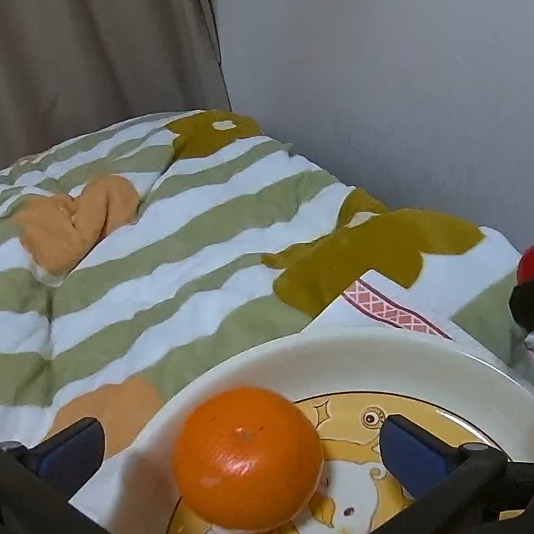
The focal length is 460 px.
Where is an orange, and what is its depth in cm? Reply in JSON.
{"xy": [246, 458], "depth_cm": 15.4}
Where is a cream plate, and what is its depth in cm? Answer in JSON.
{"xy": [365, 349], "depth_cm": 20.4}
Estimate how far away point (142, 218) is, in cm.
68.5
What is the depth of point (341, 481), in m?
0.18
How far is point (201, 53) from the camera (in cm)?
103.9
